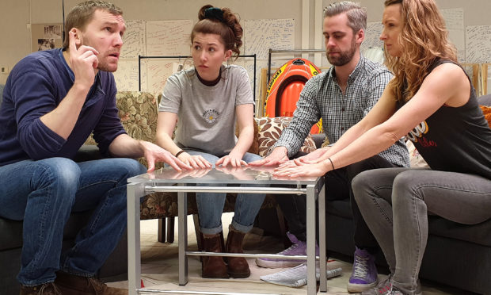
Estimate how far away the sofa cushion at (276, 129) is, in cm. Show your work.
Endpoints: (258, 140), (314, 140)
Real size: about 28.7 cm
Size in the image = 314 - 258 = 56 px
Focal length: about 550 px
Depth = focal length * real size / size in the image = 550 * 28.7 / 56 = 281.9 cm
